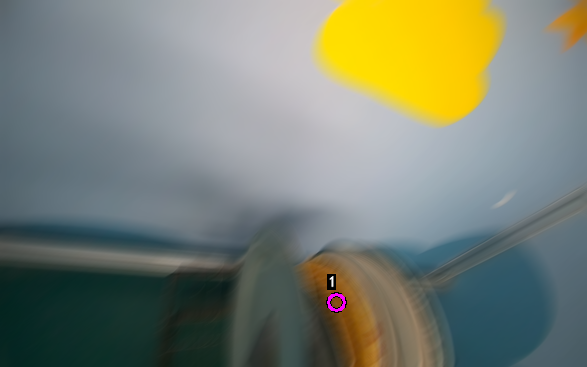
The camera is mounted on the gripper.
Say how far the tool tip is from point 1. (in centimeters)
~15.0 cm
